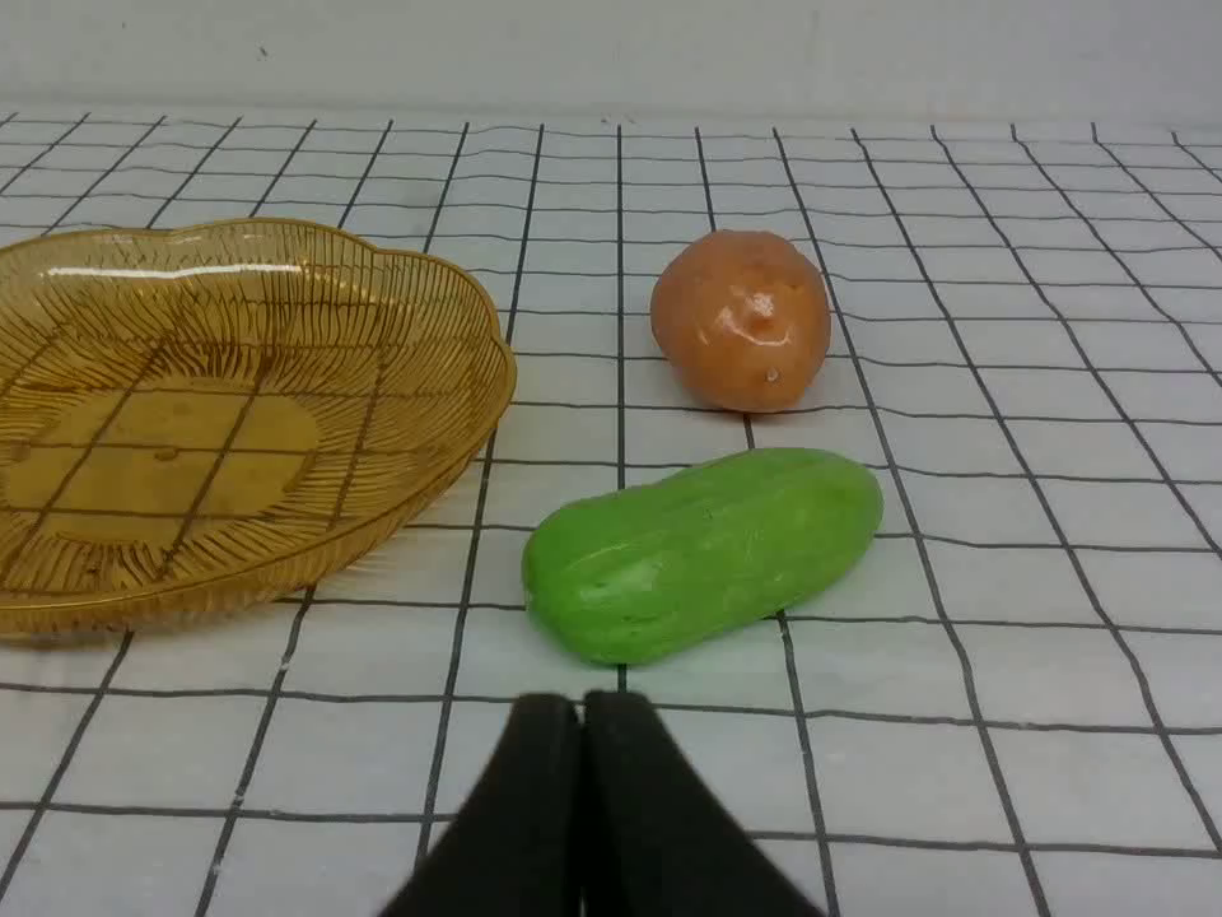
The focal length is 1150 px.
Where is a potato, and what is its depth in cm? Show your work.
Location: (741, 320)
Edge pixels: (650, 319), (831, 325)
Apparent size = sqrt((831 - 650)^2 + (325 - 319)^2) = 181 px
True size ≈ 6.7 cm
Distance = focal length * true size / apparent size = 1150 * 6.7 / 181 = 42.6 cm
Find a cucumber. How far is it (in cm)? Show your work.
Location: (704, 552)
Edge pixels: (680, 471), (728, 630)
Apparent size = sqrt((728 - 680)^2 + (630 - 471)^2) = 166 px
True size ≈ 5.1 cm
Distance = focal length * true size / apparent size = 1150 * 5.1 / 166 = 35.3 cm
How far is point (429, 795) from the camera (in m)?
0.29
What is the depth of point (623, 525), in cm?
32.5
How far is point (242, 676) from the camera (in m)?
0.33
